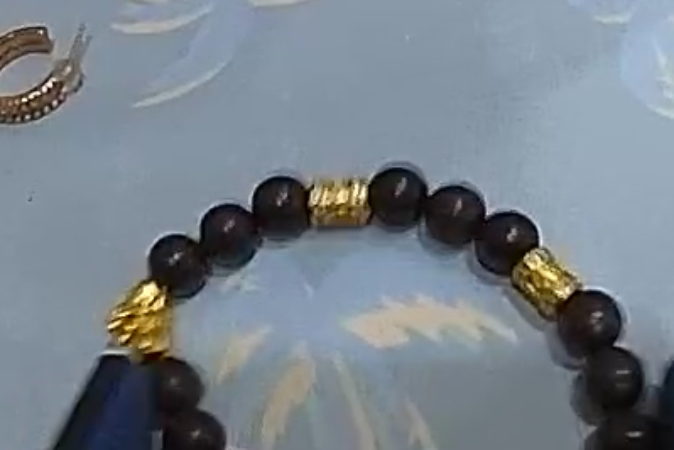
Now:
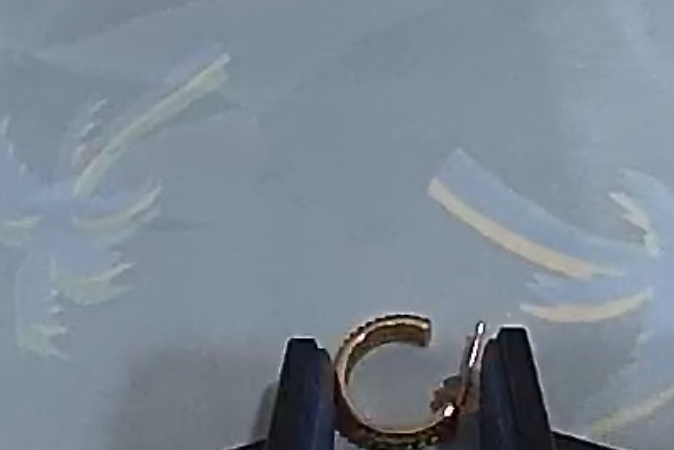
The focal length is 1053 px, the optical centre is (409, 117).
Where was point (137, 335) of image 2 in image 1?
out of view
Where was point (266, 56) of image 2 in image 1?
out of view
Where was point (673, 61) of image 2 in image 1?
out of view
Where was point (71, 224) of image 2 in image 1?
out of view
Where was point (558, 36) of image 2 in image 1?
out of view
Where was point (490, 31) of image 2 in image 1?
out of view
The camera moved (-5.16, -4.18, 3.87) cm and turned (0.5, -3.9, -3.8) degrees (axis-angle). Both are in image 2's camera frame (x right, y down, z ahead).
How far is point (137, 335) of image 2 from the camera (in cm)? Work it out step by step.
Match in image 1: out of view, so can't triangulate
Depth by eye ≈ 13.8 cm
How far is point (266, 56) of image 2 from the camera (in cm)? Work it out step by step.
Match in image 1: out of view, so can't triangulate
Depth by eye ≈ 16.8 cm
